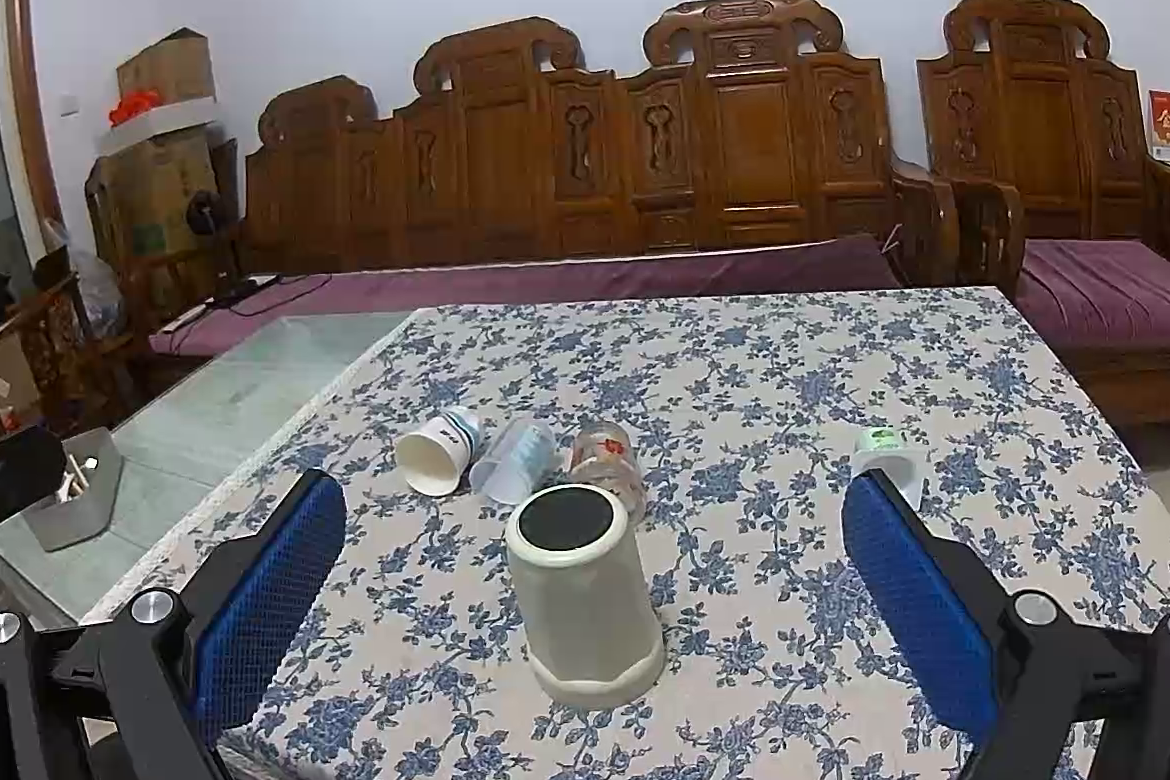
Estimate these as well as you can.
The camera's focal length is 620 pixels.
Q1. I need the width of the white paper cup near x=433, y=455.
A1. 6.5cm

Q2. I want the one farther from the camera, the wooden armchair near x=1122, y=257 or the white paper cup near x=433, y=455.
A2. the wooden armchair

